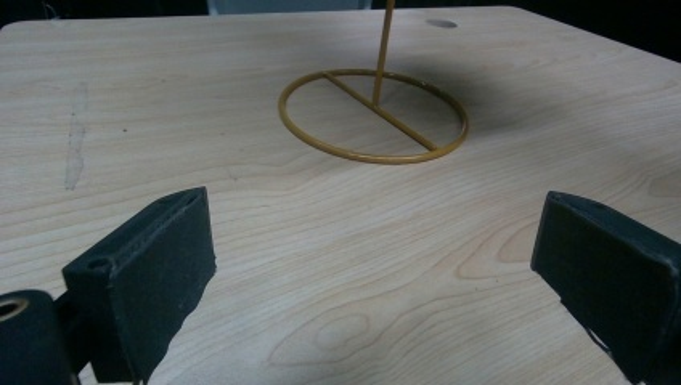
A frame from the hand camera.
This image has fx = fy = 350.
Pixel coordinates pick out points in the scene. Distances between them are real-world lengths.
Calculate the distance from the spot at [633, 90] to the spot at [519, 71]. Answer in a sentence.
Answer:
The segment joining the spot at [633, 90] and the spot at [519, 71] has a length of 126 mm.
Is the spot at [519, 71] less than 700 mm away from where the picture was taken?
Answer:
yes
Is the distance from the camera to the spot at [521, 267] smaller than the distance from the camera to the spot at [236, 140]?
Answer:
yes
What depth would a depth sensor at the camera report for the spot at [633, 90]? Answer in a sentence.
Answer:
The spot at [633, 90] lies at roughly 394 mm from the camera.
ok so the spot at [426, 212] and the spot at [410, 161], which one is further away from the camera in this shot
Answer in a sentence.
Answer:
When the spot at [426, 212] and the spot at [410, 161] are compared by camera distance, the farther is the spot at [410, 161].
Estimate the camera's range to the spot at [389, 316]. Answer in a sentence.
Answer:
The spot at [389, 316] sits 155 mm from the camera.
